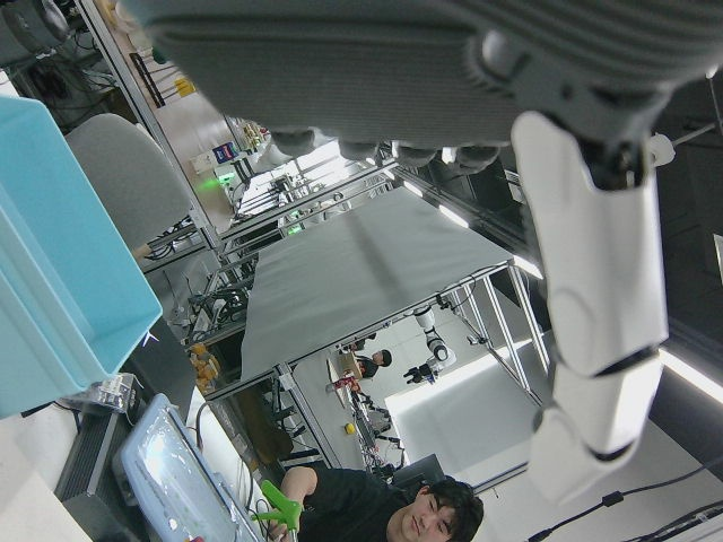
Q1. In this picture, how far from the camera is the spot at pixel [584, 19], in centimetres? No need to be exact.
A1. I'd say 6 centimetres.

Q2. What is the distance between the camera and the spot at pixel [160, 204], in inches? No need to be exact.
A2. About 57 inches from the camera.

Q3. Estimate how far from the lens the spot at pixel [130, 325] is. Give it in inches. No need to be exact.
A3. It's 28 inches away.

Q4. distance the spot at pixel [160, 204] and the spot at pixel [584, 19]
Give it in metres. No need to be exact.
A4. It's about 1.51 metres.

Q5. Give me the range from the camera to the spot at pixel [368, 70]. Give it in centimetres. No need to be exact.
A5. Maybe 8 centimetres.

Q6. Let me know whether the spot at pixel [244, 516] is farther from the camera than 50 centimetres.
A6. Yes

